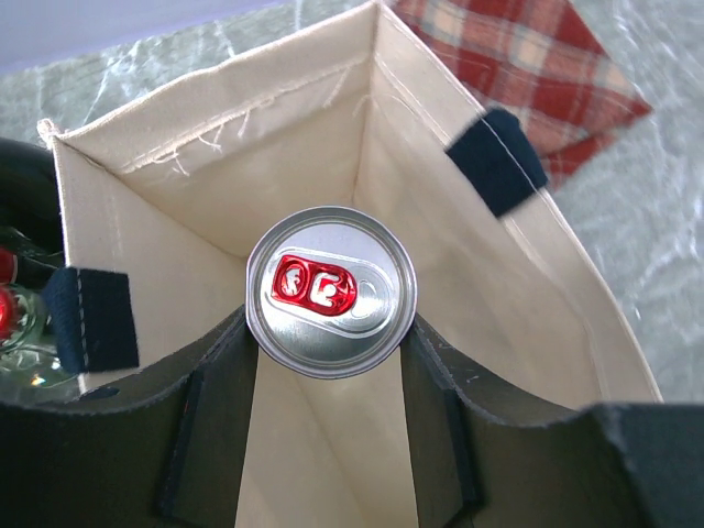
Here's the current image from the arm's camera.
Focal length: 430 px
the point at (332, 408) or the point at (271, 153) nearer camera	The point at (271, 153)
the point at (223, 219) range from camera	0.27 m
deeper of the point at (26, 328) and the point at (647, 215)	The point at (647, 215)
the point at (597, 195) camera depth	0.43 m
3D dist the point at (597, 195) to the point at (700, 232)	0.11 m
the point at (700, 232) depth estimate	0.42 m
